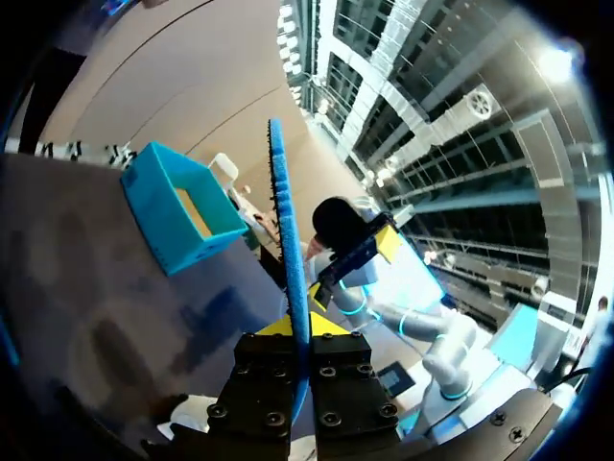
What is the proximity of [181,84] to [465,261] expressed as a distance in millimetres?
7153

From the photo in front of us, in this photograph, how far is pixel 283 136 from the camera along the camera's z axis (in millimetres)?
2539

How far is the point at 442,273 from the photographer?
224.45 inches

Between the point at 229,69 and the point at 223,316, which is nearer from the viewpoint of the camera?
the point at 223,316

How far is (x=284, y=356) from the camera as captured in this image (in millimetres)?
67

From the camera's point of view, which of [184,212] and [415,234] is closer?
[184,212]

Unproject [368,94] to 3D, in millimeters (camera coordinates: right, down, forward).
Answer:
(1490, -3296, 3762)

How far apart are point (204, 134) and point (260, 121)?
0.708 metres

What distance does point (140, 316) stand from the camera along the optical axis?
0.248 metres

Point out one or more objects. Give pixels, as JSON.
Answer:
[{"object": "insole", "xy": [289, 240]}]

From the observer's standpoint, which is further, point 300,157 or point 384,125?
point 384,125

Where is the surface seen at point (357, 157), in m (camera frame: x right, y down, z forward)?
(1.745, -2.589, 6.319)

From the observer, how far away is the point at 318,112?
19.735 ft

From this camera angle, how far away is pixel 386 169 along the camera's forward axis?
569.5 centimetres

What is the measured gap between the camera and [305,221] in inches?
96.63

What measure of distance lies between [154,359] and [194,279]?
0.903 feet

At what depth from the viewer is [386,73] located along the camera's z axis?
2857 millimetres

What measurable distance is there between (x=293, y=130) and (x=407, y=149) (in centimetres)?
325.1
